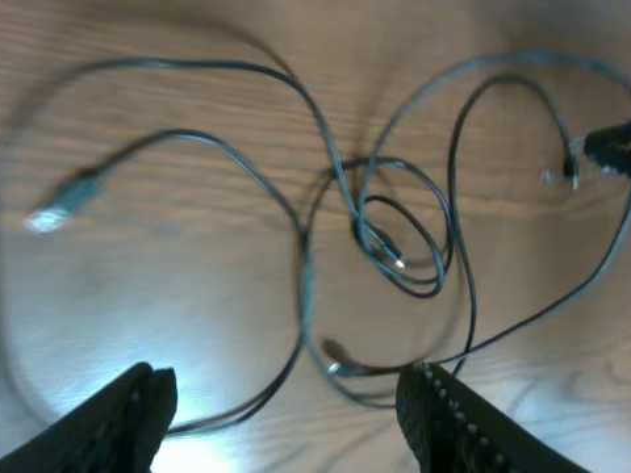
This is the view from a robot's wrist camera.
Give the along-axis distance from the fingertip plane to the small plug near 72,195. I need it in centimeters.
About 17.9cm along the axis.
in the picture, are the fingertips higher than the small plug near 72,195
No.
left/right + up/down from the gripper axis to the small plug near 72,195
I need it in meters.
It's 0.134m left and 0.021m down.
